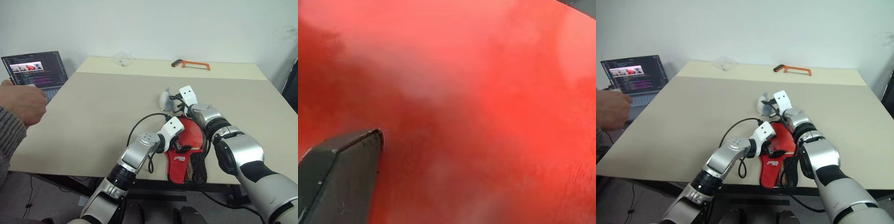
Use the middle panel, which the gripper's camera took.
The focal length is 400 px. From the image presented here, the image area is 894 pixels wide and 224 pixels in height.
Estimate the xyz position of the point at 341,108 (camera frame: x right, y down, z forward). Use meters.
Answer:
(-0.029, -0.001, 0.116)

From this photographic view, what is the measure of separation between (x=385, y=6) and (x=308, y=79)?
3.5 centimetres

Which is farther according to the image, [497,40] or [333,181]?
[497,40]

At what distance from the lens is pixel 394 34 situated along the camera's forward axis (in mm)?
129

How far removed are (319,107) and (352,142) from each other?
0.032 metres

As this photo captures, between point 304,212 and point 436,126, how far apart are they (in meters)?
0.051

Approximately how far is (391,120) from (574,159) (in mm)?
51

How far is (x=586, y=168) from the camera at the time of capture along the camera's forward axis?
10.3cm

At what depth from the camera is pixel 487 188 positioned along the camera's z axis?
102 millimetres

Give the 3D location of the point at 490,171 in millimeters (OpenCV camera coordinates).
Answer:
(11, 15, 104)

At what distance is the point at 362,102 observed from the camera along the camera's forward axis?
0.117 metres

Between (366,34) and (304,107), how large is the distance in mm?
31

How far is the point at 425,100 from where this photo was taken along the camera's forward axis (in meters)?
0.116

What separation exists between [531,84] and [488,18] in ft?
0.097

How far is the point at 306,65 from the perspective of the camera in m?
0.125

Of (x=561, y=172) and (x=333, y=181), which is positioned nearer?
(x=333, y=181)

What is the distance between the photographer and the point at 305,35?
131mm

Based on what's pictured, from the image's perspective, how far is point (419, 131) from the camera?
11.1 cm

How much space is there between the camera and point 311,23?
5.26 inches

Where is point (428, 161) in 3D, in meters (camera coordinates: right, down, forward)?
(-0.005, 0.013, 0.107)
